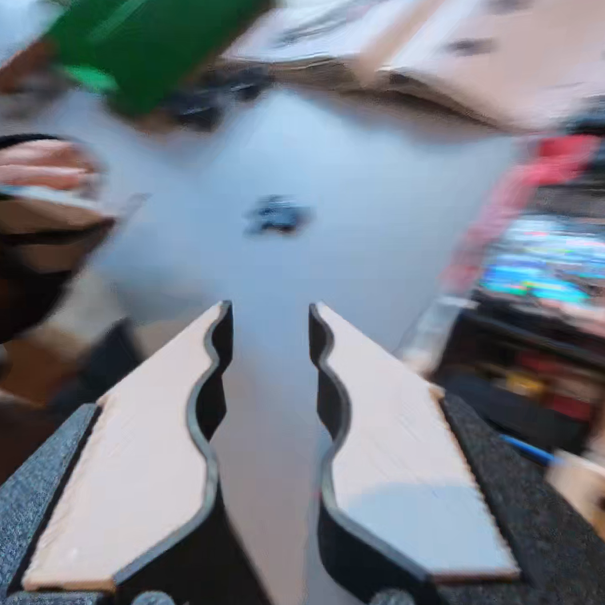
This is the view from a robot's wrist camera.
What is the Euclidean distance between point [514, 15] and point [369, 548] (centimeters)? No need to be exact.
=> ~45 cm
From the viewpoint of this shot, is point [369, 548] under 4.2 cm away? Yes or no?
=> No
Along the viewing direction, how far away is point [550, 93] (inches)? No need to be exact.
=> ~15 in
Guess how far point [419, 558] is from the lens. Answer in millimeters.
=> ~63 mm
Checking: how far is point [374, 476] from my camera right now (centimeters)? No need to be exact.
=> ~8 cm
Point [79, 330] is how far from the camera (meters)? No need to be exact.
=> ~1.30 m
